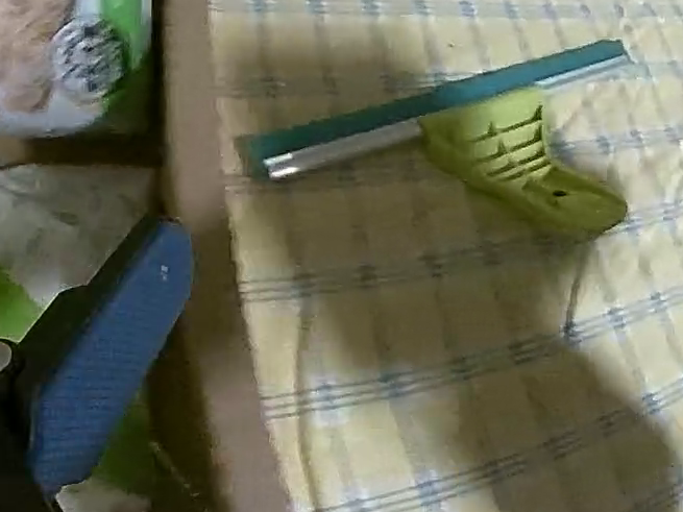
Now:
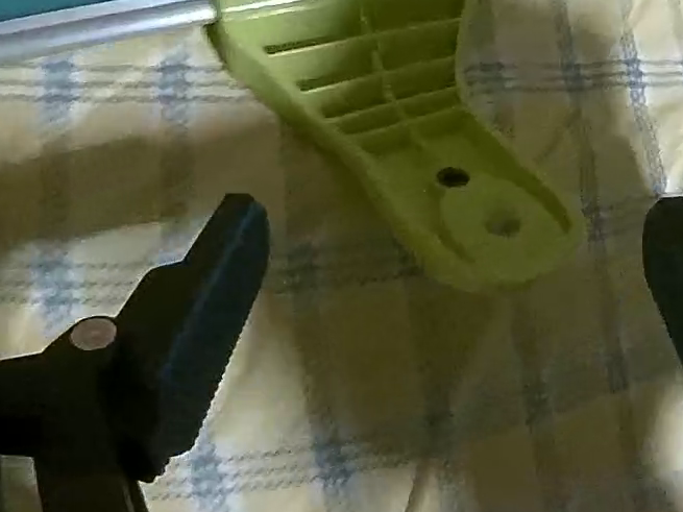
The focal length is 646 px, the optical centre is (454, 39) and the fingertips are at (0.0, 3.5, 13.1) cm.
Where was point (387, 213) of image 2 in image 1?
[534, 213]
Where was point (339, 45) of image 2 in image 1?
[487, 141]
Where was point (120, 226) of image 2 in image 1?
[397, 246]
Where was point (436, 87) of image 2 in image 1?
[537, 156]
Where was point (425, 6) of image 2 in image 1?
[523, 115]
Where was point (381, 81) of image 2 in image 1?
[510, 156]
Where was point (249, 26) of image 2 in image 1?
[442, 135]
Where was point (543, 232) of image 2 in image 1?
[615, 213]
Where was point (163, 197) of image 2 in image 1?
[415, 229]
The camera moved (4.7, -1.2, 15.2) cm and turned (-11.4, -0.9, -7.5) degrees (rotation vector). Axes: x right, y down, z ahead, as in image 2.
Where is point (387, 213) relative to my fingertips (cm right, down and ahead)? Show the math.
In image 1: (534, 213)
Lens distortion: small
Without the rotation = (534, 213) rotated by (11.4, 0.9, 7.5) degrees = (527, 90)
Parallax in x = 527 − 387 = 140 px
Pixels from centre = 527 − 454 = 73 px
Depth = (focal length × move right − pixels from centre × move ahead) / parallax = (646 × 4.7 − 73 × 15.2) / 140 = (3036.2 − 1109.6) / 140 = 1926.6 / 140 = 13.8 cm
Right of the camera = (x − centre x) × depth / focal length = (387 − 454) × 13.8 / 646 = -1.4 cm
Down from the camera = (y − centre y) × depth / focal length = (213 − 39) × 13.8 / 646 = 3.7 cm
Offset = (right, down, depth) − fingertips = (-1.4, 3.7, 13.8) − (0.0, 3.5, 13.1) = (-1.4, 0.2, 0.7) cm
Would the fingertips close on that exact spot? maybe
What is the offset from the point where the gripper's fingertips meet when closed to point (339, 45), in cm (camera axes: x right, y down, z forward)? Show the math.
In image 1: (487, 141)
Lens distortion: small
Without the rotation = (487, 141) rotated by (11.4, 0.9, 7.5) degrees = (492, 16)
Parallax in x = 492 − 339 = 153 px
Pixels from centre = 492 − 454 = 38 px
Depth = (focal length × move right − pixels from centre × move ahead) / parallax = (646 × 4.7 − 38 × 15.2) / 153 = (3036.2 − 577.6) / 153 = 2458.6 / 153 = 16.1 cm
Right of the camera = (x − centre x) × depth / focal length = (339 − 454) × 16.1 / 646 = -2.9 cm
Down from the camera = (y − centre y) × depth / focal length = (45 − 39) × 16.1 / 646 = 0.1 cm
Offset = (right, down, depth) − fingertips = (-2.9, 0.1, 16.1) − (0.0, 3.5, 13.1) = (-2.9, -3.4, 3.0) cm
Would the fingertips close on that exact spot? no
